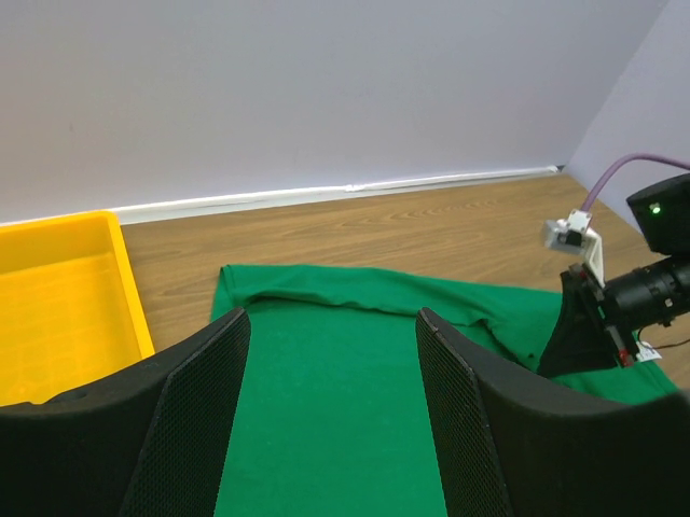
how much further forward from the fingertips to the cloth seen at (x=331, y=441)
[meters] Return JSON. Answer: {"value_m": 0.050}
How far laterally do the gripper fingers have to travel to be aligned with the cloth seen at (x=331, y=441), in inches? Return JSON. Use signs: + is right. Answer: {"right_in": -0.4}
